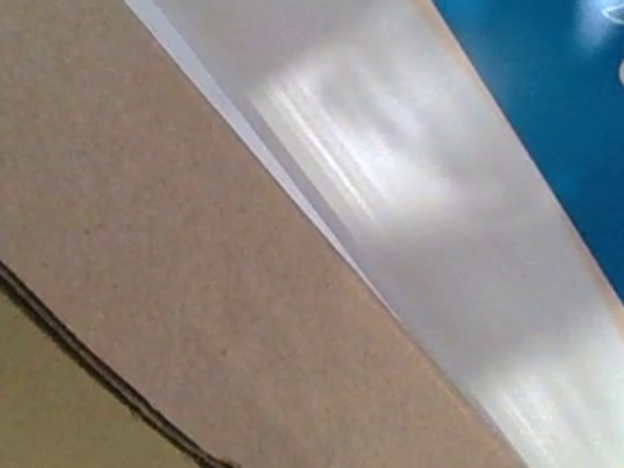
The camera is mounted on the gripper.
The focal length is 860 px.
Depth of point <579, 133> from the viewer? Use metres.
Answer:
0.539 metres
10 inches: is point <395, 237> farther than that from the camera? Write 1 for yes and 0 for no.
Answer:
1
